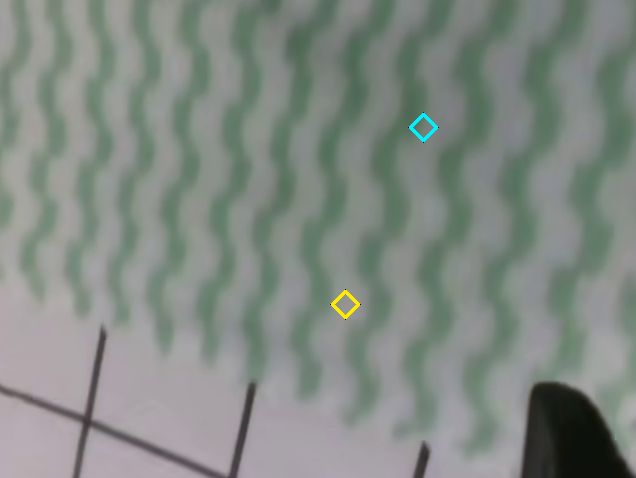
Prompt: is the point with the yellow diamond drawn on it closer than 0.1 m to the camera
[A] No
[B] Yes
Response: A

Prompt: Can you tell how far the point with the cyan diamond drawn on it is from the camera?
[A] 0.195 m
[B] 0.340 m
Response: A

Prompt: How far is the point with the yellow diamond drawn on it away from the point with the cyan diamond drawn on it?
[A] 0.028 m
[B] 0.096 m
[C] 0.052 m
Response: C

